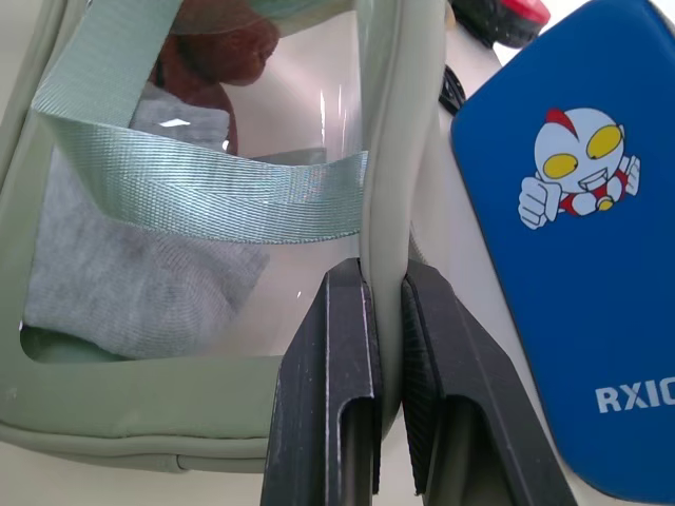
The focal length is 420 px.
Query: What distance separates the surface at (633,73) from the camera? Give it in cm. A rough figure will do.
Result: 29 cm
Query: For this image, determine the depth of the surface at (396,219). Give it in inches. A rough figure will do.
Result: 3 in
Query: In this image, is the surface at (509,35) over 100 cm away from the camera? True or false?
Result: False
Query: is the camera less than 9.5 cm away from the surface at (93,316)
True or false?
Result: False
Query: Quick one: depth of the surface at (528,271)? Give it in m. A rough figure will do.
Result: 0.35 m
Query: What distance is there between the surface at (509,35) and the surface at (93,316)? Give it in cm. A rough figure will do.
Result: 63 cm
